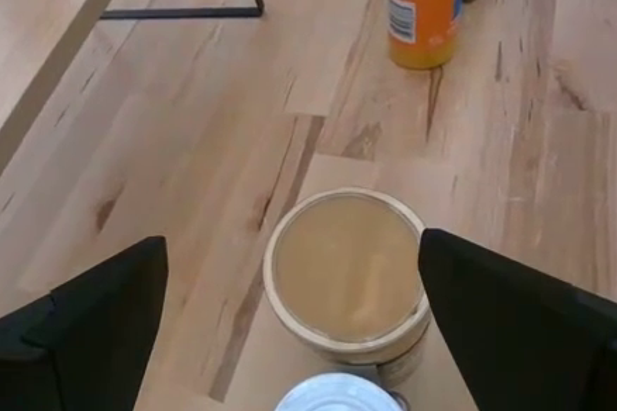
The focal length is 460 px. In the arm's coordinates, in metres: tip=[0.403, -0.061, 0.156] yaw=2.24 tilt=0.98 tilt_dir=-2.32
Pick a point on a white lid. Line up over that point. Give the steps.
White lid: pixel (337, 400)
Spot straight below the gripper: (315, 320)
Gap right in the picture ≈ 0.004 m
Gap up in the picture ≈ -0.024 m
Picture right, in the arm's axes = (cos(yaw), sin(yaw)) = (cos(2.24), sin(2.24)) = (-0.620, 0.784)
Picture up, in the arm's axes = (-sin(yaw), cos(yaw)) = (-0.784, -0.620)
Move = gap right × picture right + gap up × picture up = 0.004 × (-0.620, 0.784) + (-0.024) × (-0.784, -0.620) = (0.016, 0.018) m
Target = tip + move = (0.403, -0.061) + (0.016, 0.018) = (0.419, -0.043) m
Distance to move = √(0.016² + 0.018²) = 0.024 m
Lined up to begin with (within 0.02 m)? 0.024 ≥ 0.02, so no
